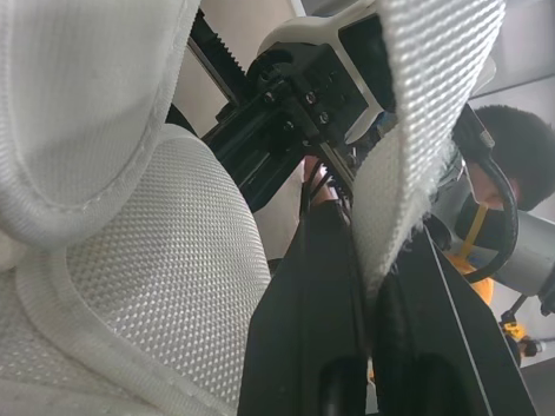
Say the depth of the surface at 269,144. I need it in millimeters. 185 mm
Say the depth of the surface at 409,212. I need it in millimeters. 64 mm
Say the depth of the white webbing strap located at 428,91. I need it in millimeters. 60 mm
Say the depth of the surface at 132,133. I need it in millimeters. 89 mm
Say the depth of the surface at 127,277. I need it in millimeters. 93 mm
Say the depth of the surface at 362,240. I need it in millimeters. 68 mm
